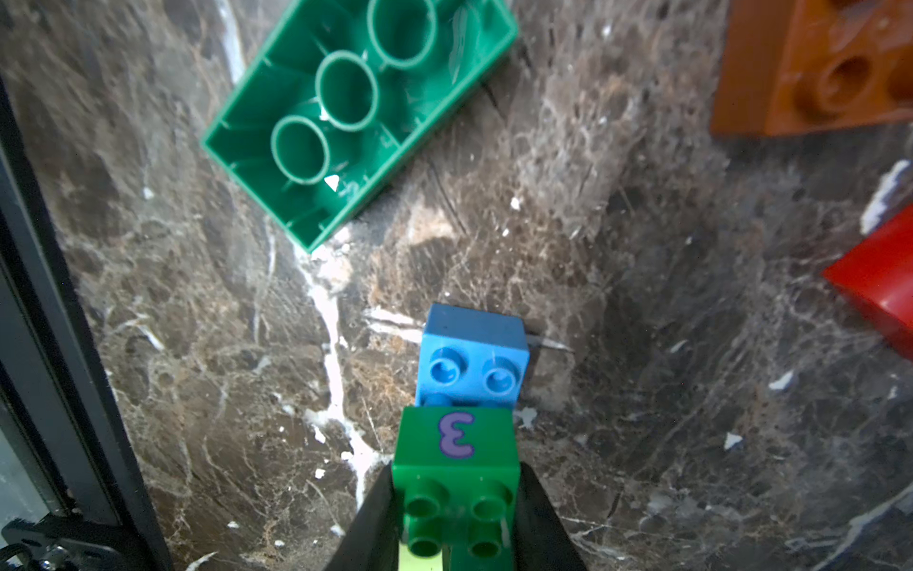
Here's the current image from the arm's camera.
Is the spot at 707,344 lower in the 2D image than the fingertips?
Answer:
no
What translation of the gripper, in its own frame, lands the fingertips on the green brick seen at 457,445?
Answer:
1 mm right, then 20 mm up, then 6 mm back
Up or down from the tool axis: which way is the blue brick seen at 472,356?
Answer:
up
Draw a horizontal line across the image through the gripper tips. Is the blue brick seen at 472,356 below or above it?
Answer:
above
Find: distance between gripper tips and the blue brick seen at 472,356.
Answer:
34 mm
